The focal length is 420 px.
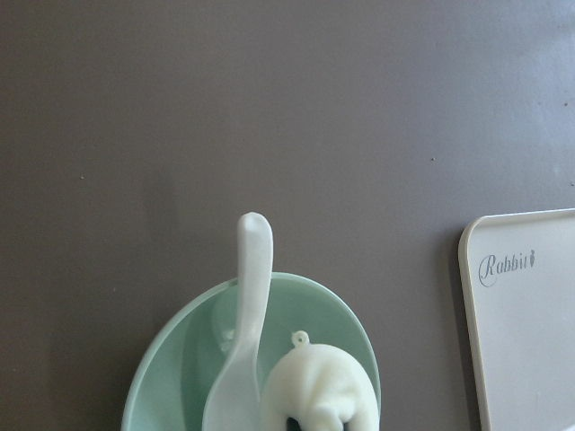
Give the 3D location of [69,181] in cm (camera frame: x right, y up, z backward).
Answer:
(-11.6, 1.9, -22.2)

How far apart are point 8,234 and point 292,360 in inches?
6.11

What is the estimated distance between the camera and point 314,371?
6.02 inches

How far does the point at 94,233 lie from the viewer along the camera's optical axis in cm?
22.5

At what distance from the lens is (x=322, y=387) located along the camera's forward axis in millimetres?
149

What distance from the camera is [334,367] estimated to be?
15.5cm

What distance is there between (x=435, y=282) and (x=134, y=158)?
248mm

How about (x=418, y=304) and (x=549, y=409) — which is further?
(x=549, y=409)

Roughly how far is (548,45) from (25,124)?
514 millimetres

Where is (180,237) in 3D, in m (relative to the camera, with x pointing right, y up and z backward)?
(-0.063, -0.012, -0.247)

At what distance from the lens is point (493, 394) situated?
35.7 cm

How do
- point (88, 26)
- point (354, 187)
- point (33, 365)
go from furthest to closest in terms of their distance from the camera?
point (354, 187) > point (88, 26) > point (33, 365)

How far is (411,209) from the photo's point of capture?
1.107ft

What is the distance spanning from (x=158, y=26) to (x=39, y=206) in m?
0.128

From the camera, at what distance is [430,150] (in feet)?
1.167

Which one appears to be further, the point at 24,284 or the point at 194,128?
the point at 194,128

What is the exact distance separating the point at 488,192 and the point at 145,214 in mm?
306

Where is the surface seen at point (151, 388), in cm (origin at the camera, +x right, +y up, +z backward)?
(-6.7, -8.5, -20.6)

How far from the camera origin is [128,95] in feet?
0.793

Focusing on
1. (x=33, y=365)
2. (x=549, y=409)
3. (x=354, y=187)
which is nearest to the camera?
(x=33, y=365)

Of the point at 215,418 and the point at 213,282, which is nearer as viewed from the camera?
the point at 215,418

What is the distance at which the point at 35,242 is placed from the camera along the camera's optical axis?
0.211 m

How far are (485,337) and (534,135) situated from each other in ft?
0.717
